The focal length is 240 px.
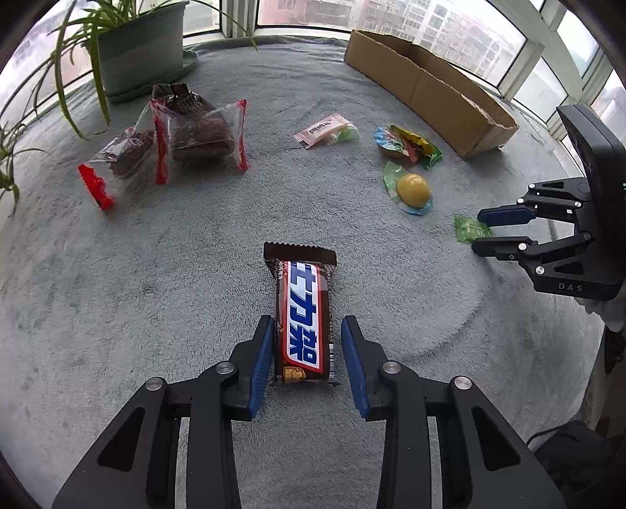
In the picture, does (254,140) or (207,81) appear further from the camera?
(207,81)

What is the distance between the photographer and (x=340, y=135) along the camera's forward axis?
0.617 ft

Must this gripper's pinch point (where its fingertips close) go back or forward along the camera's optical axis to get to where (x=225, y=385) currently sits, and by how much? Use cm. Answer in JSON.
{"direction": "back", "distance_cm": 6.2}

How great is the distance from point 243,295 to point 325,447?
9.8 centimetres

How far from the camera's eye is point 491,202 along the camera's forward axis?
0.203 meters

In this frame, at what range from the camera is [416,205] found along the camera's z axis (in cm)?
16.9

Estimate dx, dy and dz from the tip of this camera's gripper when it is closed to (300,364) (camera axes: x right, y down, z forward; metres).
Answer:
(-0.003, 0.011, -0.031)

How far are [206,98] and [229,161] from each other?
11.7cm

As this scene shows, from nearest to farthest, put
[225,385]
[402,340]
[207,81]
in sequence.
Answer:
[225,385] < [402,340] < [207,81]

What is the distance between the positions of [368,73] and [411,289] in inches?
12.39

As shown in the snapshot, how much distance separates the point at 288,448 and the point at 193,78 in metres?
0.382

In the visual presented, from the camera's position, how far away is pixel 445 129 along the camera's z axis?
8.66 inches

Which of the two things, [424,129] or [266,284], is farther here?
[424,129]

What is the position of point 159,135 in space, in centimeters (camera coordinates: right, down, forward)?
(-10.8, -9.0, 13.2)

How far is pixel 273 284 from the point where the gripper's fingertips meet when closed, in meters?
0.029

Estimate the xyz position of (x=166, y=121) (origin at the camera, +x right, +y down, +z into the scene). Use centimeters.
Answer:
(-9.9, -9.7, 12.6)

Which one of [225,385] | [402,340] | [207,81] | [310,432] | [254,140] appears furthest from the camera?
[207,81]

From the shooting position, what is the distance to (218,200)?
15.2cm

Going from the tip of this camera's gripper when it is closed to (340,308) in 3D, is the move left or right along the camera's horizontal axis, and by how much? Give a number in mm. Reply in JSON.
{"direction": "right", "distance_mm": 19}

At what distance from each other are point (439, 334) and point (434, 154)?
6.93 inches

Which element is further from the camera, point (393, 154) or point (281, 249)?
point (393, 154)

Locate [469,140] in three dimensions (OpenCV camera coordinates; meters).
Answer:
(0.182, -0.134, 0.201)

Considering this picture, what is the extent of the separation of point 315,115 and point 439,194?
139 mm

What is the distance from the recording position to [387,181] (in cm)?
17.9

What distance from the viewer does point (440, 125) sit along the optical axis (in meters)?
0.223

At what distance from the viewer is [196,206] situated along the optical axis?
5.81 inches

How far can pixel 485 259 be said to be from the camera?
0.553ft
